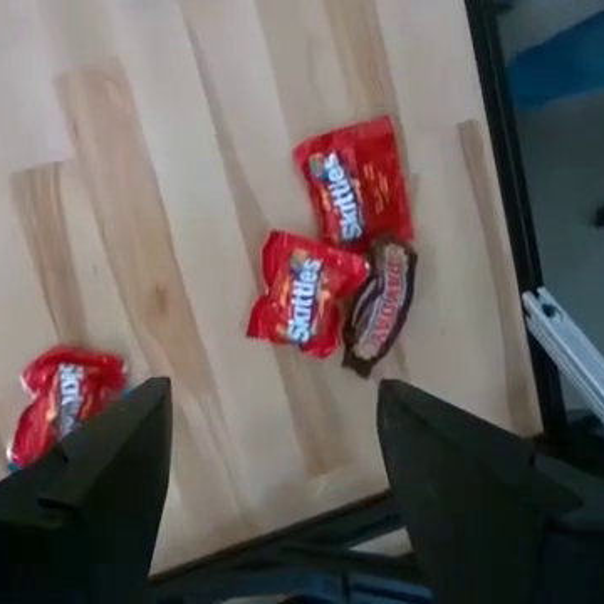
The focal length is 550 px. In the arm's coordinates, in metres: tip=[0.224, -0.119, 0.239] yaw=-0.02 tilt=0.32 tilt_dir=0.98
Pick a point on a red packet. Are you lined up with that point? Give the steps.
Red packet: at (59, 398)
Going straight down, the gripper lands at: (177, 307)
Gap right in the image: about -0.072 m
Gap up in the image: about -0.050 m
Image right, in the arm's axes = (cos(yaw), sin(yaw)) = (cos(-0.02), sin(-0.02)) = (1.000, -0.020)
Image up, in the arm's axes = (-sin(yaw), cos(yaw)) = (0.020, 1.000)
Move = gap right * image right + gap up * image up = -0.072 * (1.000, -0.020) + (-0.050) * (0.020, 1.000) = (-0.073, -0.049) m
Target = tip + move = (0.224, -0.119) + (-0.073, -0.049) = (0.151, -0.168) m
Distance to move = sqrt((-0.073)^2 + (-0.049)^2) = 0.088 m
Lined up (within 0.02 m)? 0.088 >= 0.02, so no
